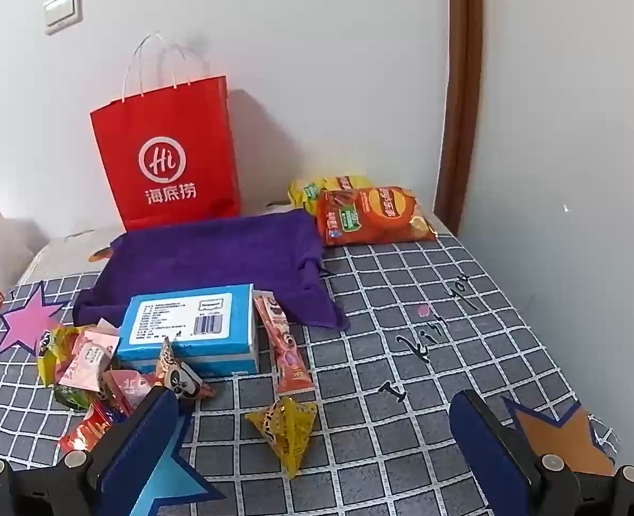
- please estimate depth for pixel 117,467
Measure in inches. Round it. Digits only.
= 2
- Which one is closer to the lens, pixel 525,92 or pixel 326,378, in this image?
= pixel 326,378
- Verify: pixel 367,106 has smaller depth from the camera than pixel 60,401. Return a boolean.
= false
- Range to pixel 278,380? Measure in inches. Round it. Digits only.
= 13
